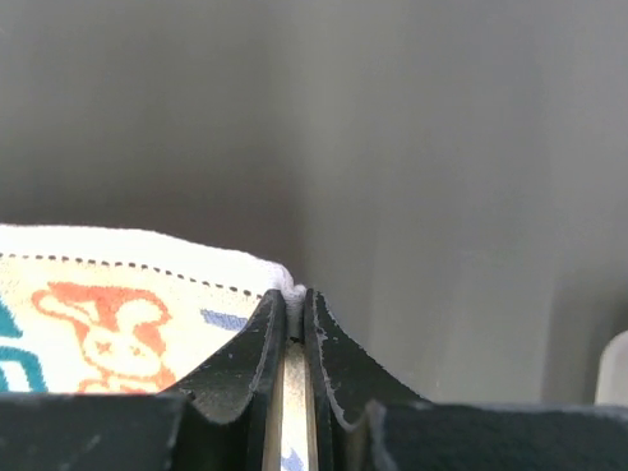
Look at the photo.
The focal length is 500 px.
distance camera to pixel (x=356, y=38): 0.231 metres
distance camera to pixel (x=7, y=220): 0.252 metres
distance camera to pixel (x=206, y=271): 0.164 metres
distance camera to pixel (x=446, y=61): 0.229 metres
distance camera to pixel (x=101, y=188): 0.247 metres
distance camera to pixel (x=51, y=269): 0.175 metres
